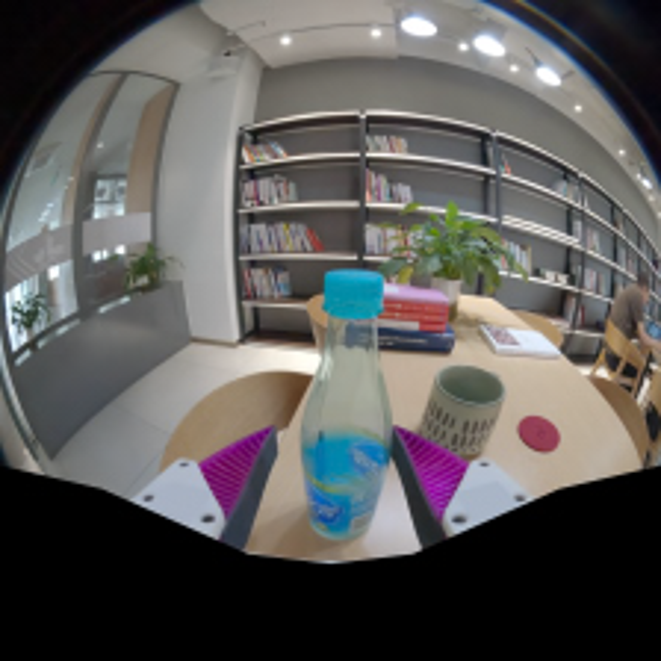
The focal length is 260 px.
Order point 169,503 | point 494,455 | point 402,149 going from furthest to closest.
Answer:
point 402,149 > point 494,455 > point 169,503

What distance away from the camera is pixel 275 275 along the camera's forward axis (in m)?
2.202

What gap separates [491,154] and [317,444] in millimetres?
2486

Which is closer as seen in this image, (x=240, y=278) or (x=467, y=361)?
(x=467, y=361)

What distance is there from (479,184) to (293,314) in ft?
7.023

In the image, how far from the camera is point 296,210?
6.833 ft

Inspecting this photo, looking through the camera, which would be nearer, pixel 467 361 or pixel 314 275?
pixel 467 361

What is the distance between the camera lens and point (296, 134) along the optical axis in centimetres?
180.7

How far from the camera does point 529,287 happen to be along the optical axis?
6.110 feet

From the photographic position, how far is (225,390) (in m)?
0.441

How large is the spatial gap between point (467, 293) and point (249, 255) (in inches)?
75.76

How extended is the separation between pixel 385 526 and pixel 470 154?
249.5 cm

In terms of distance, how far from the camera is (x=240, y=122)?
162.1cm

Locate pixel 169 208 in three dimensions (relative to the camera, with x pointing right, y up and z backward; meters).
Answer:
(-1.567, 1.176, -1.912)

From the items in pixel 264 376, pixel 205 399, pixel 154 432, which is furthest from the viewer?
pixel 154 432

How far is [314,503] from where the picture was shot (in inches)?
6.32

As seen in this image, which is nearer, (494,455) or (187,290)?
(494,455)

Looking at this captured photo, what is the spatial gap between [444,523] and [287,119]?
92.73 inches

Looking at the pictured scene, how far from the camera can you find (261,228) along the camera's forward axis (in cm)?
204.4

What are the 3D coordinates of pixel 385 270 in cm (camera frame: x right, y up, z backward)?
(14.9, 16.7, -70.1)

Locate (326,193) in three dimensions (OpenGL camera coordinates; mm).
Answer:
(-48, 1159, -1979)

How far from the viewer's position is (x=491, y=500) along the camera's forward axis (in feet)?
0.220

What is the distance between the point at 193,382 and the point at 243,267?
1.127m
